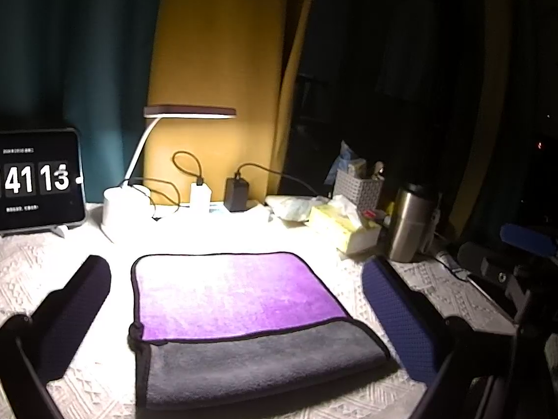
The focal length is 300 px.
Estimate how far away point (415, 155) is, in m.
0.945
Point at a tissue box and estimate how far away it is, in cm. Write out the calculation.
Location: (333, 227)
Endpoints: (335, 247), (347, 217)
Size in the image = √((347 − 335)² + (247 − 217)²) = 32 px
True size ≈ 6.1 cm
Distance from the camera = focal length × true size / size in the image = 300 × 6.1 / 32 = 57.2 cm
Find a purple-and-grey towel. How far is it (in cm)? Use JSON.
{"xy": [223, 328], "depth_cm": 35.2}
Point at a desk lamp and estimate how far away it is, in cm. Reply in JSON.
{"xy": [125, 207], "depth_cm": 51.9}
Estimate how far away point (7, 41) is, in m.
0.405
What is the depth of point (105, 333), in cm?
30.3
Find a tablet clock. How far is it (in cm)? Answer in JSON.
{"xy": [20, 181], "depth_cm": 44.2}
